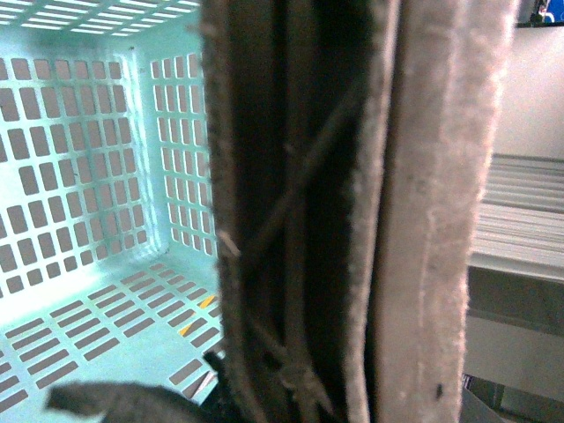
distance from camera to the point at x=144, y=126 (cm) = 31.2
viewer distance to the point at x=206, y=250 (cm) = 32.7
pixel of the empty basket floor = x=87, y=325
